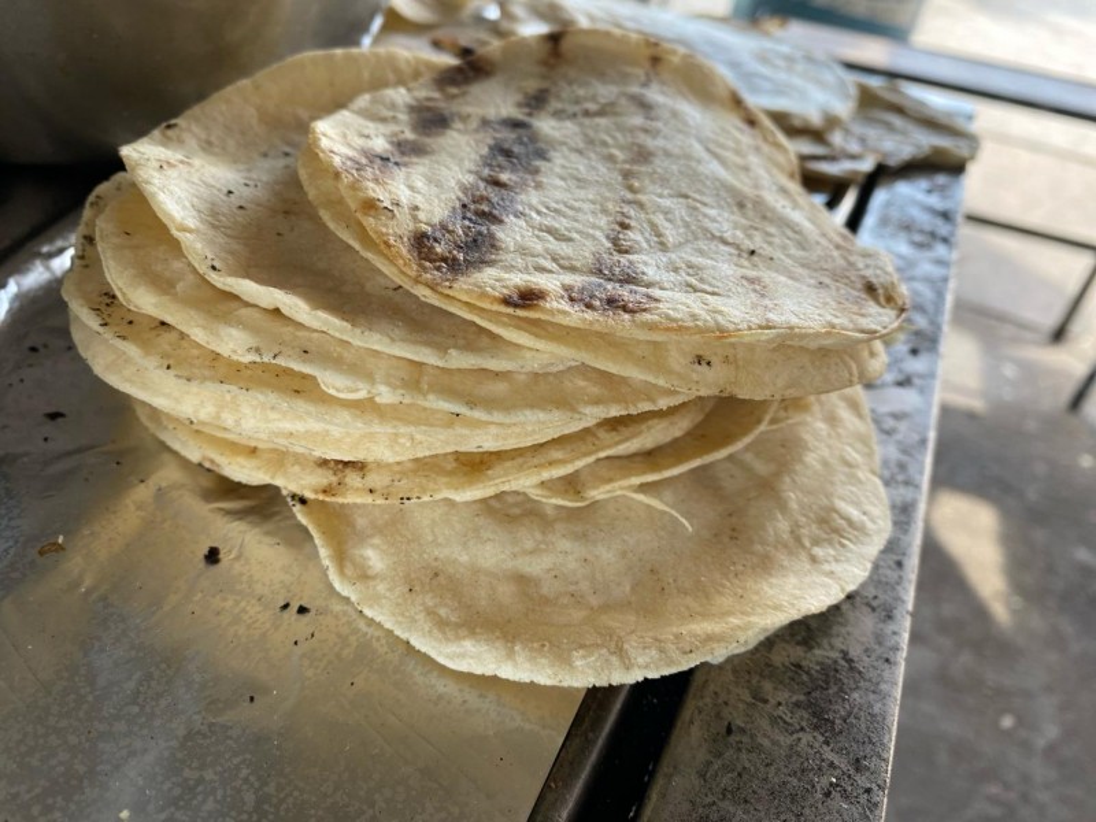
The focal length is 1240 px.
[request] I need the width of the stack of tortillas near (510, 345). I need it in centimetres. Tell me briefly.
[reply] Approximately 19.3 cm.
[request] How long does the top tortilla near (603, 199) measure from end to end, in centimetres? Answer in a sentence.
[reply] It measures roughly 14.6 cm.
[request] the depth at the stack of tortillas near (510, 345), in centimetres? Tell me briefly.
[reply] Around 26.9 cm.
